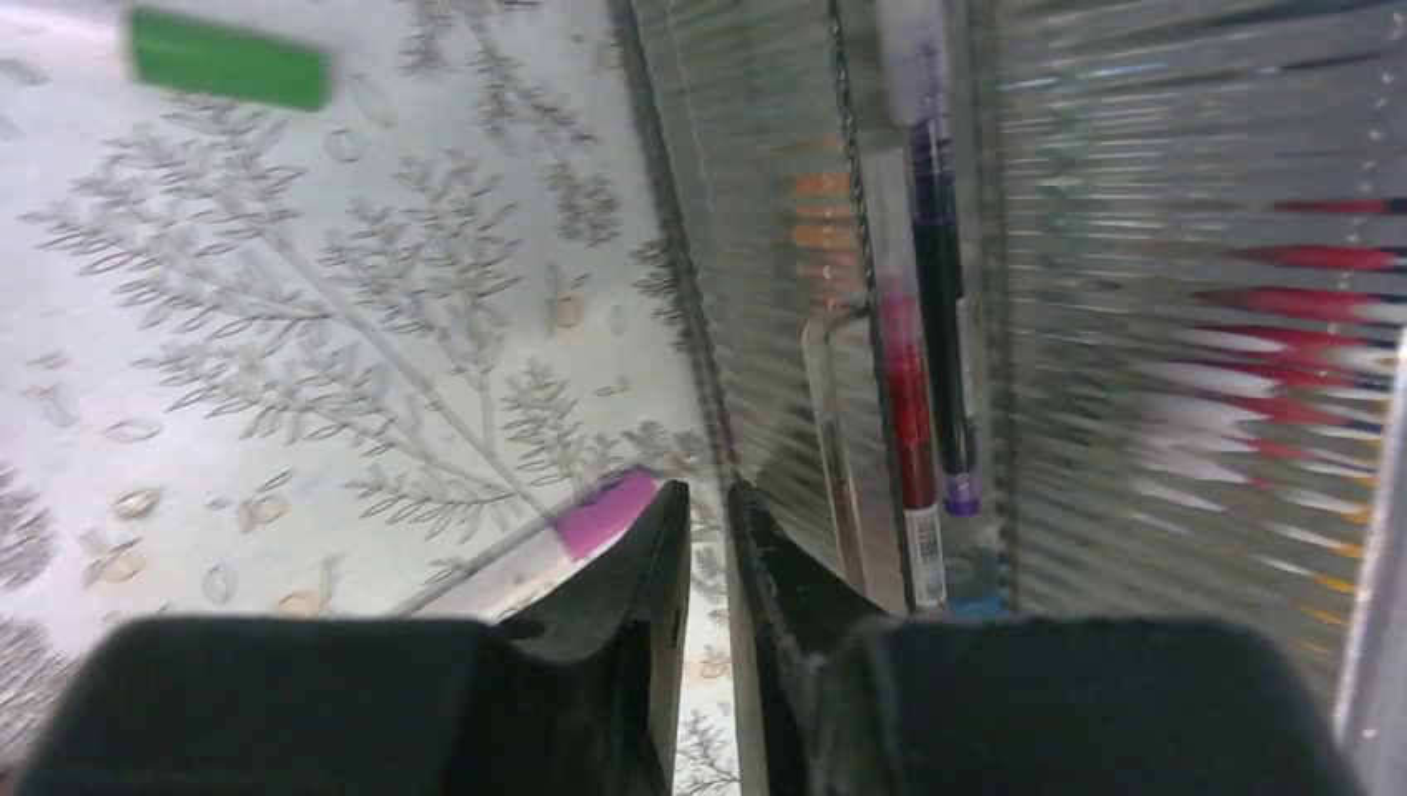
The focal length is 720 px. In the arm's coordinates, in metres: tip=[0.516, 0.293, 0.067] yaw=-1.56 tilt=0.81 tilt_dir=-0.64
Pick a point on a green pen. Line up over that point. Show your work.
Green pen: at (95, 37)
Spot straight below the gripper: (594, 425)
Error right in the picture ≈ -0.091 m
Error up in the picture ≈ 0.087 m
Picture right, in the arm's axes = (cos(yaw), sin(yaw)) = (cos(-1.56), sin(-1.56)) = (0.011, -1.000)
Picture up, in the arm's axes = (-sin(yaw), cos(yaw)) = (1.000, 0.011)
Move = error right × picture right + error up × picture up = -0.091 × (0.011, -1.000) + 0.087 × (1.000, 0.011) = (0.086, 0.092) m
Target = tip + move = (0.516, 0.293) + (0.086, 0.092) = (0.602, 0.385) m
Distance to move = √(0.086² + 0.092²) = 0.126 m
Lined up before the move (within 0.02 m)? 0.126 ≥ 0.02, so no
